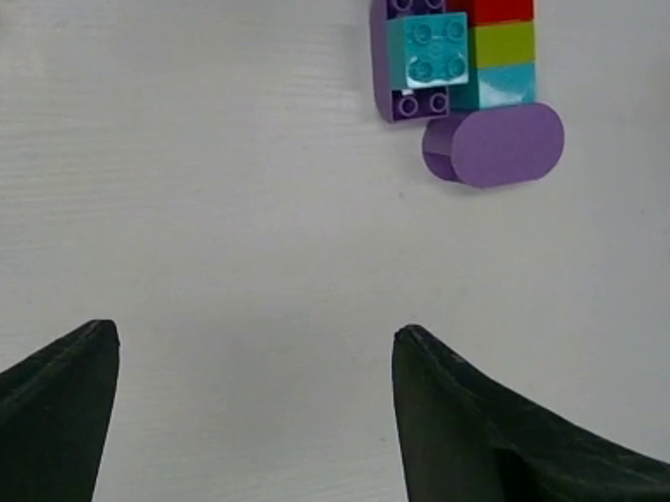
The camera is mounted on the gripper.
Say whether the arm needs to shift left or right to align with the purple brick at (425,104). right
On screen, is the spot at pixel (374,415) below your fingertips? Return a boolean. true
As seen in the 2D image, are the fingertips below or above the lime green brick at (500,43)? below
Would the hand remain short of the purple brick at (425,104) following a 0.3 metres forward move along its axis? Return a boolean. false
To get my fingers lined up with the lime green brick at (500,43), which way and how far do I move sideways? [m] right 0.110 metres
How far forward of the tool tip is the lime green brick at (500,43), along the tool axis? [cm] about 19.6 centimetres
